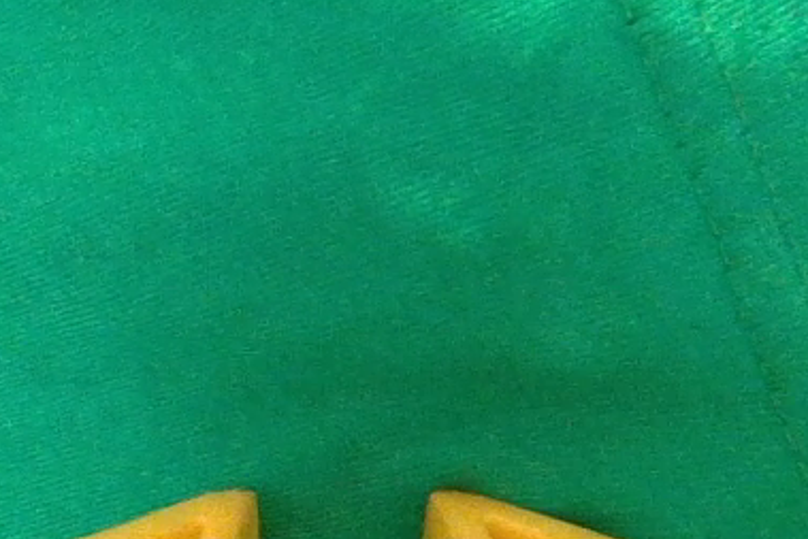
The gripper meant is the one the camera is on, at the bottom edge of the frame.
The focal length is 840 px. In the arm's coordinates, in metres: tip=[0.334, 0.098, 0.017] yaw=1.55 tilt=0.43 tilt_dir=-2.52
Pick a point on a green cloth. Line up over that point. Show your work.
Green cloth: at (342, 116)
Spot straight below the gripper: (346, 527)
Offset right in the image ≈ 0.000 m
Offset up in the image ≈ 0.046 m
Image right, in the arm's axes = (cos(yaw), sin(yaw)) = (cos(1.55), sin(1.55)) = (0.021, 1.000)
Image up, in the arm's axes = (-sin(yaw), cos(yaw)) = (-1.000, 0.021)
Move = offset right × image right + offset up × image up = 0.000 × (0.021, 1.000) + 0.046 × (-1.000, 0.021) = (-0.046, 0.001) m
New position = tip + move = (0.334, 0.098) + (-0.046, 0.001) = (0.288, 0.099) m
Length of the move = √((-0.046)² + 0.001²) = 0.046 m
Lined up to begin with (within 0.02 m)? 0.046 ≥ 0.02, so no
